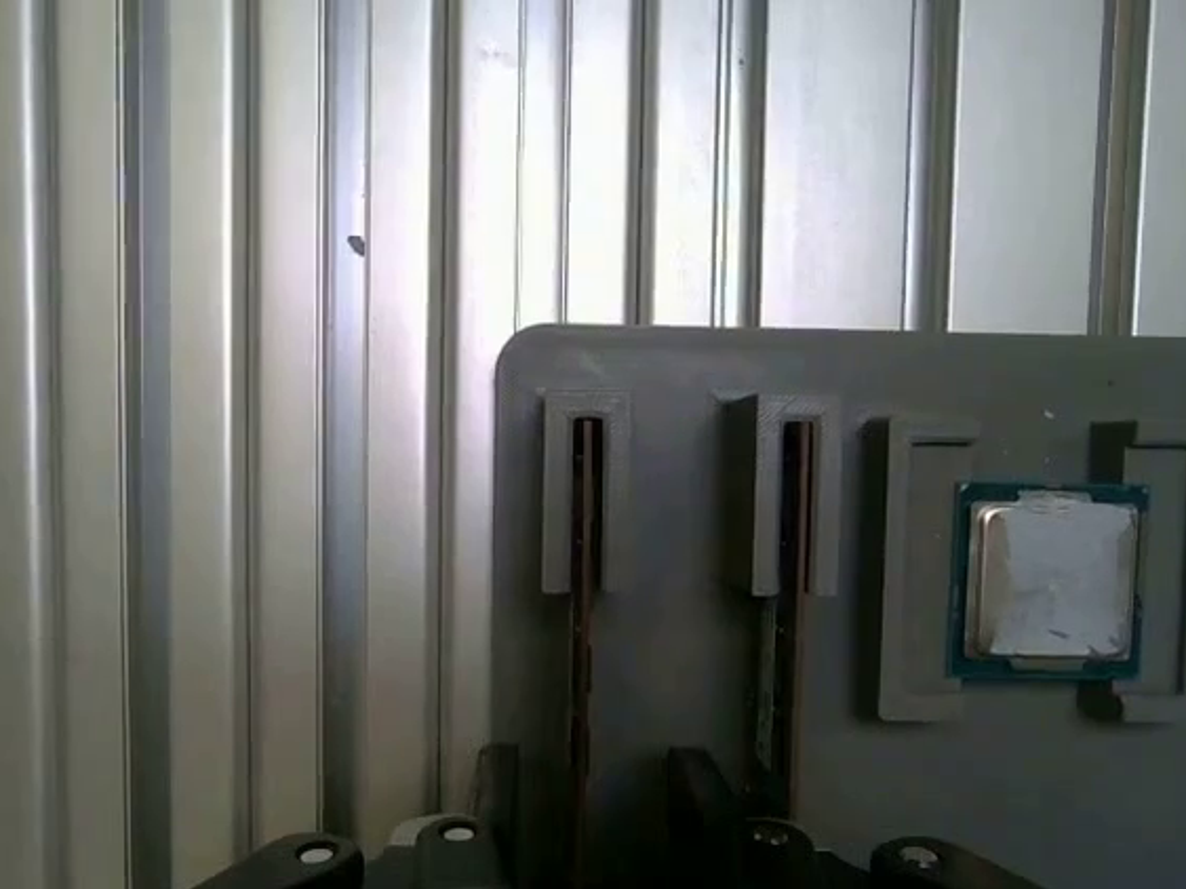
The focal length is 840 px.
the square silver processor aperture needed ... 3.1 cm.
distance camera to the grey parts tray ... 16.7 cm.
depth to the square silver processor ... 15.3 cm.
